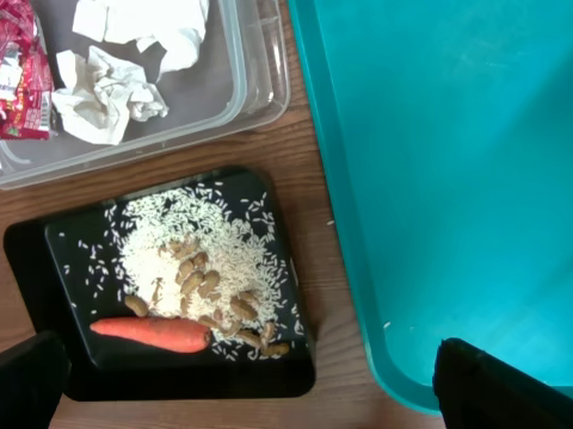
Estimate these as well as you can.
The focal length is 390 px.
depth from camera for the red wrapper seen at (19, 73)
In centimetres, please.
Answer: 30.7
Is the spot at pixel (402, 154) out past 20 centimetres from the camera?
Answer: Yes
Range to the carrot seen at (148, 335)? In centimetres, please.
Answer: 34.8
